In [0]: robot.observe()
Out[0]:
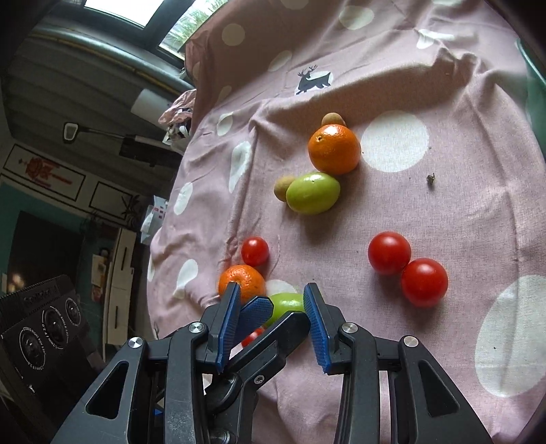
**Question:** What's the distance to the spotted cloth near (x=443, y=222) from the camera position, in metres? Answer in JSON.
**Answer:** {"value_m": 0.107}

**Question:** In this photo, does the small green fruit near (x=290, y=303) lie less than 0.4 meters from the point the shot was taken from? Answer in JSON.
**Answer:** {"value": true}

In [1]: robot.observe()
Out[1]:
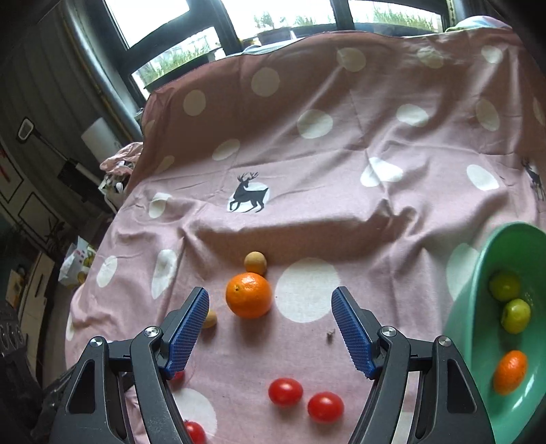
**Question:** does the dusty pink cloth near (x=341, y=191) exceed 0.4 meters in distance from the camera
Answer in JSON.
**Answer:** {"value": false}

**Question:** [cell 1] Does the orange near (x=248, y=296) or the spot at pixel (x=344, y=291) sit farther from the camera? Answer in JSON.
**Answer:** {"value": "orange near (x=248, y=296)"}

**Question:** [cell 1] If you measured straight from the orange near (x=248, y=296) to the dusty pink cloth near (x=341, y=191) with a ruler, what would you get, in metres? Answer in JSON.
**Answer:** {"value_m": 0.172}

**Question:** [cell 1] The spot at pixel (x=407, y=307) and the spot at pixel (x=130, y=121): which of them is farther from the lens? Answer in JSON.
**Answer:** {"value": "spot at pixel (x=130, y=121)"}

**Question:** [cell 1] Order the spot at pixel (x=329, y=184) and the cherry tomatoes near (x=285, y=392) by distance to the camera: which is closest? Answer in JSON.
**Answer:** {"value": "cherry tomatoes near (x=285, y=392)"}

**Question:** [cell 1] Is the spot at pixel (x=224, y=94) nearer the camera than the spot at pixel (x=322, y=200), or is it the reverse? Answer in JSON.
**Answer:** {"value": "spot at pixel (x=322, y=200)"}

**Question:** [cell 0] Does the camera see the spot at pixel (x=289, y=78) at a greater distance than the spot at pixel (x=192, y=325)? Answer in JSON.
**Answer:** {"value": true}

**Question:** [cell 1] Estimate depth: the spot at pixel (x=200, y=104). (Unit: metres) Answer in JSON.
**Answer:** {"value_m": 0.424}

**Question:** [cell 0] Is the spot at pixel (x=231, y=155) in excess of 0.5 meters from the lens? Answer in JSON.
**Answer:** {"value": false}

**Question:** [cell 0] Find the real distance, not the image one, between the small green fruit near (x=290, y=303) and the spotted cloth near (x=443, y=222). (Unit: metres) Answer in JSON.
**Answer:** {"value_m": 0.125}

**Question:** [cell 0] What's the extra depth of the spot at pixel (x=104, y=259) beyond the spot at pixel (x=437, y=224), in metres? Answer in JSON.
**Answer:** {"value_m": 1.459}

